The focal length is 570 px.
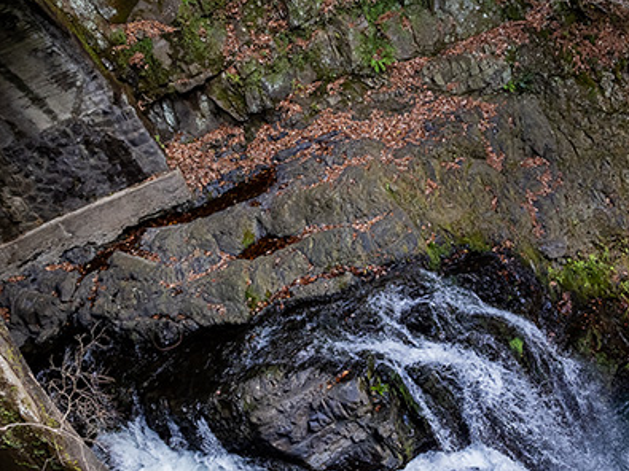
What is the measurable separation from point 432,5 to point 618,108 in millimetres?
3233

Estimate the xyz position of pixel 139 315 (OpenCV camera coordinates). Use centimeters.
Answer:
(-202, 93, 703)

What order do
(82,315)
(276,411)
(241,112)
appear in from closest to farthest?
(276,411), (82,315), (241,112)

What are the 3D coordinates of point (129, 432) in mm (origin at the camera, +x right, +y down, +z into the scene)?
(-1939, 2086, 6496)

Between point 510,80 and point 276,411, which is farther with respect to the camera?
point 510,80

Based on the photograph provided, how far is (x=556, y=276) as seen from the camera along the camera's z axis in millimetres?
7112

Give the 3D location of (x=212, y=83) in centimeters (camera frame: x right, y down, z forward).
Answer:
(-147, -224, 847)

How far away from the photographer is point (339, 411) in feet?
19.0

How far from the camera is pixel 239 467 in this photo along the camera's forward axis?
19.8 feet

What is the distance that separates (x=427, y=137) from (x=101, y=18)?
4752 mm

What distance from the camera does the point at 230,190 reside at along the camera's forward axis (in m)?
8.15

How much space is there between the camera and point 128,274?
7.32 meters

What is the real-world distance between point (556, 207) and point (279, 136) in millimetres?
4055

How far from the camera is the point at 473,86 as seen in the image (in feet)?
26.4

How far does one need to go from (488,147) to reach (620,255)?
7.54 feet

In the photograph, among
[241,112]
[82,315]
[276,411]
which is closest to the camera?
[276,411]

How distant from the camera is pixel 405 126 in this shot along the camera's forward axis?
787 cm

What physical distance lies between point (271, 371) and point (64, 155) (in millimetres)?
4134

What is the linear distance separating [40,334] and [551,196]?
22.0 feet

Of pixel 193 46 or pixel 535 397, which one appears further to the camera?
pixel 193 46

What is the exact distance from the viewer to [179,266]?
7207 mm

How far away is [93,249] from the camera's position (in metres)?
7.98

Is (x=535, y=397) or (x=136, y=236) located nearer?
(x=535, y=397)
